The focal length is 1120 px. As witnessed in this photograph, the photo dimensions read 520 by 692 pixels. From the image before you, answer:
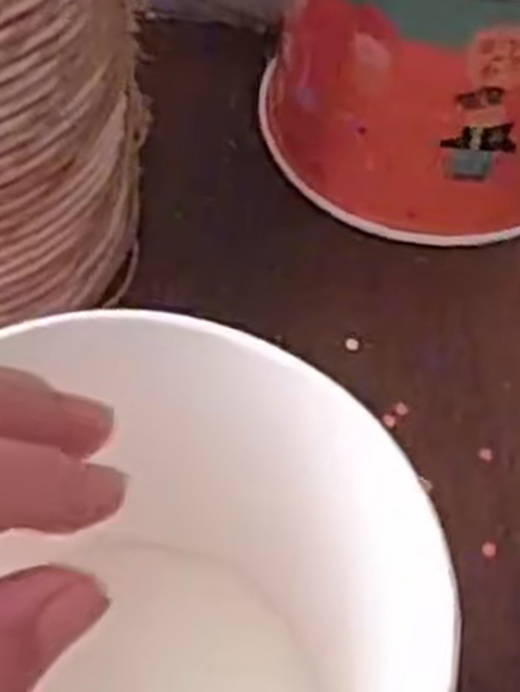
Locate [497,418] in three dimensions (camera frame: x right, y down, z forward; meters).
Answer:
(0.097, 0.029, 0.468)

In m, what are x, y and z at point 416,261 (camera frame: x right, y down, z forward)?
(0.071, -0.039, 0.509)

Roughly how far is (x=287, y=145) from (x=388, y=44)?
9.3cm

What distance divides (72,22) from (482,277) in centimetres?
23.0

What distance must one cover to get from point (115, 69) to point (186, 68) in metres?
0.19

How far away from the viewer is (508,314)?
0.50 metres

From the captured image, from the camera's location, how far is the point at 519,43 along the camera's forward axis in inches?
16.91

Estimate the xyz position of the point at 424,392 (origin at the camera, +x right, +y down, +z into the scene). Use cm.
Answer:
(6.8, 1.9, 47.2)

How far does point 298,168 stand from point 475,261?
0.304ft

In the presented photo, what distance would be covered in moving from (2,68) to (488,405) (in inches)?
9.48

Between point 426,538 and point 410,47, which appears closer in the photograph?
point 426,538

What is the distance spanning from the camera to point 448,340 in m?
0.49

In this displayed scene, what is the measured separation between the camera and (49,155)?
39.7 centimetres

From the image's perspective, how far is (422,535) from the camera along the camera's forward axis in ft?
0.96

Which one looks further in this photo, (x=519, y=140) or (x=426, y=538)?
(x=519, y=140)

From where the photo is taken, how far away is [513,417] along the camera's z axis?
46.8 centimetres

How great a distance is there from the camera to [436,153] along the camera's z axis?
475 millimetres

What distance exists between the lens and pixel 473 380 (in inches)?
18.83

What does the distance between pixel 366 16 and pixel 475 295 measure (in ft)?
0.44

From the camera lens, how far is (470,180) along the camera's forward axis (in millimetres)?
484
